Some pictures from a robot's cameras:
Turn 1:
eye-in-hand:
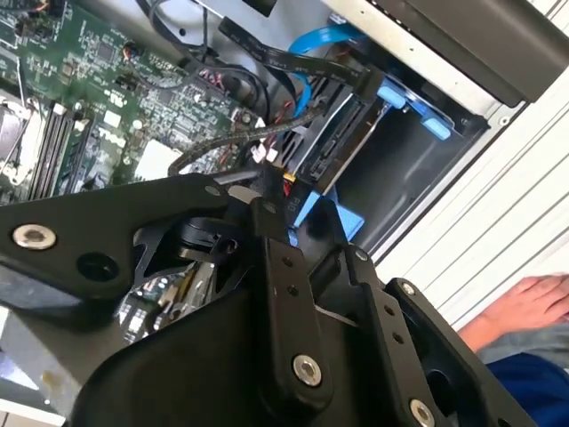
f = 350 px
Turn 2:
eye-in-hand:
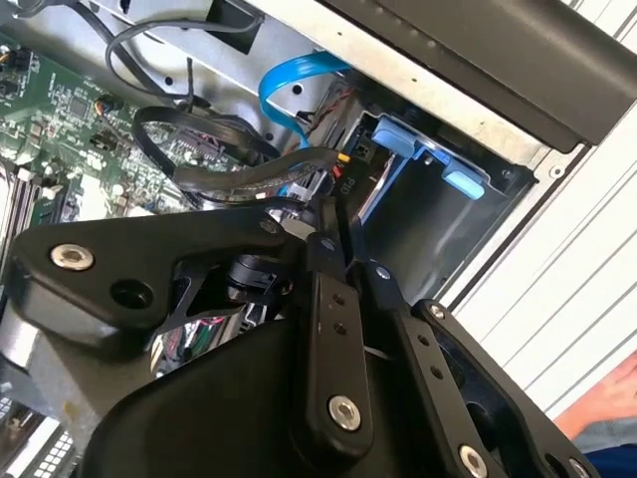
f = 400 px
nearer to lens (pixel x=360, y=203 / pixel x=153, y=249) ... Pixel x=153, y=249
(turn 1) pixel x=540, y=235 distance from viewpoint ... 407 millimetres
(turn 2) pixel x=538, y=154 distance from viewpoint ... 138 millimetres
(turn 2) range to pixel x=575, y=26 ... 126 millimetres
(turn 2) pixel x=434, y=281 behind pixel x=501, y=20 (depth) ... 64 millimetres
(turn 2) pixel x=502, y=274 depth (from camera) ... 348 millimetres
